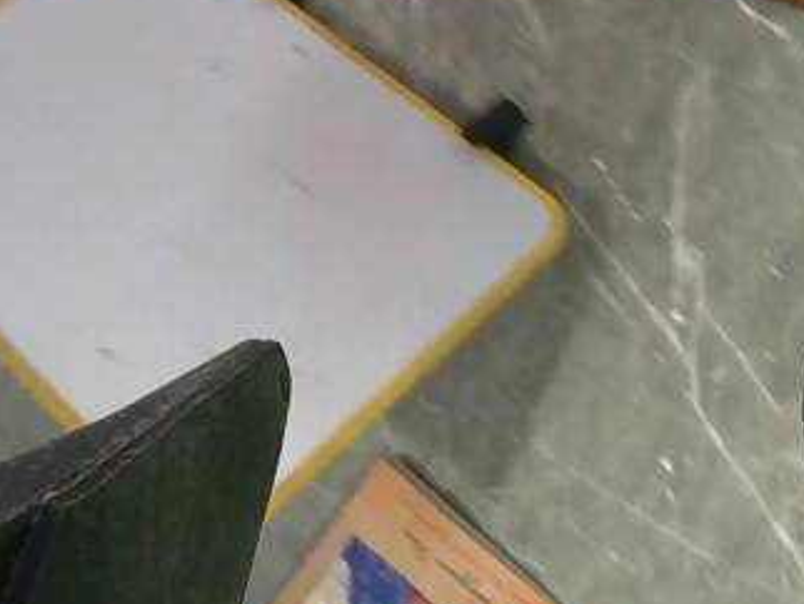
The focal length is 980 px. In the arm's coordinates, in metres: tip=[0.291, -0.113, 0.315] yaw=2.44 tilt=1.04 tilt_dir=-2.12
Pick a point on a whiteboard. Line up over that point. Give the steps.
Whiteboard: at (136, 165)
Going straight down, the gripper lands at: (741, 386)
Error right in the image ≈ -0.256 m
Error up in the image ≈ 0.098 m
Image right, in the arm's axes = (cos(yaw), sin(yaw)) = (cos(2.44), sin(2.44)) = (-0.764, 0.645)
Image up, in the arm's axes = (-sin(yaw), cos(yaw)) = (-0.645, -0.764)
Move = error right · image right + error up · image up = -0.256 · (-0.764, 0.645) + 0.098 · (-0.645, -0.764) = (0.132, -0.240) m
Target = tip + move = (0.291, -0.113) + (0.132, -0.240) = (0.423, -0.353) m
Length of the move = √(0.132² + (-0.240)²) = 0.274 m
Lined up already (within 0.02 m)? 0.274 ≥ 0.02, so no
